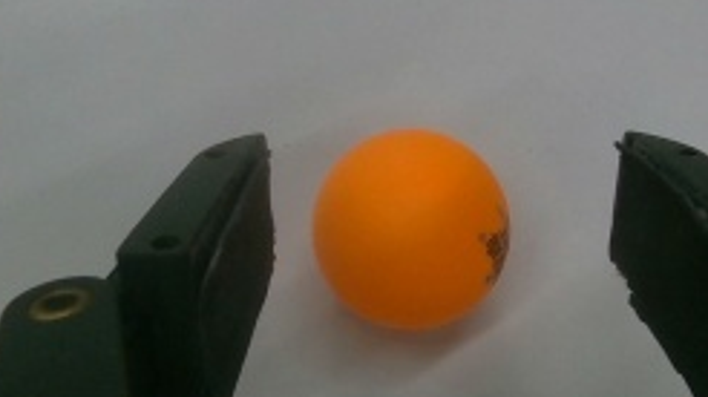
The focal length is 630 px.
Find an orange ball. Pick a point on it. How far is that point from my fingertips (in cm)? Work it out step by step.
Where the fingertips would meet: at (436, 182), depth ≈ 11.4 cm
Orange ball: at (413, 228), depth ≈ 11.3 cm
Ahead = object depth - fingertip depth = 11.3 - 11.4 = -0.1 cm
Right of the fingertips ≈ -0.4 cm
Down from the fingertips ≈ 0.8 cm
Straight-line distance = √(ahead² + right² + down²) = √((-0.1)² + (-0.4)² + 0.8²) = 0.9 cm
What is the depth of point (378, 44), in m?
0.175
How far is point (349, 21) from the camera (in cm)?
17.7
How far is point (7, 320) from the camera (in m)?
0.063
